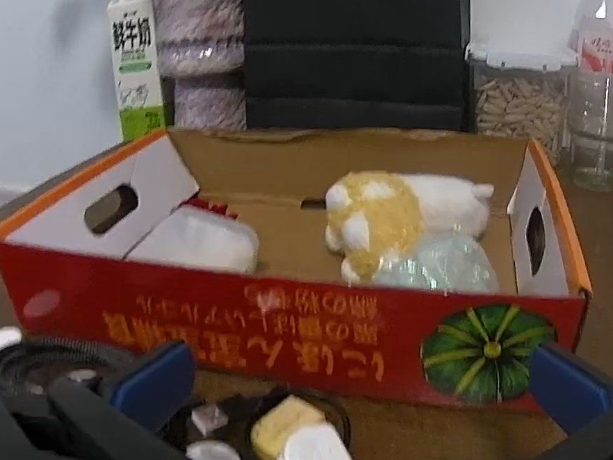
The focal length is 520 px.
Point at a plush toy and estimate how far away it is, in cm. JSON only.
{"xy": [380, 214], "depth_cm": 31.4}
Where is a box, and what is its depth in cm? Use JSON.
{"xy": [291, 324], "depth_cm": 22.8}
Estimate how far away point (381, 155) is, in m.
0.429
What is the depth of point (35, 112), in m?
0.871
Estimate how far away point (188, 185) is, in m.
0.463
